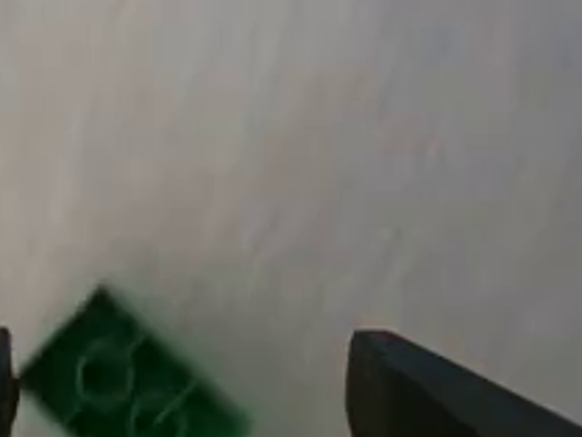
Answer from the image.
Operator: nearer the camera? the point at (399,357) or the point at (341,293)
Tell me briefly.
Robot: The point at (399,357) is closer.
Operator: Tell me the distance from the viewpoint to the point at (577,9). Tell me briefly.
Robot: Roughly 0.254 metres from the viewpoint.
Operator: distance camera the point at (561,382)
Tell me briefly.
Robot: Roughly 0.244 metres.
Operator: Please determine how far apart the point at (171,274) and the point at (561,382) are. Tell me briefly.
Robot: ~0.100 metres
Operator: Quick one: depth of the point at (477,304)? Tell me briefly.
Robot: 0.242 metres.
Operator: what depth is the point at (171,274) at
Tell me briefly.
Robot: 0.229 metres.
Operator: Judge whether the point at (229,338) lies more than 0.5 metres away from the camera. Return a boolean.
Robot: false
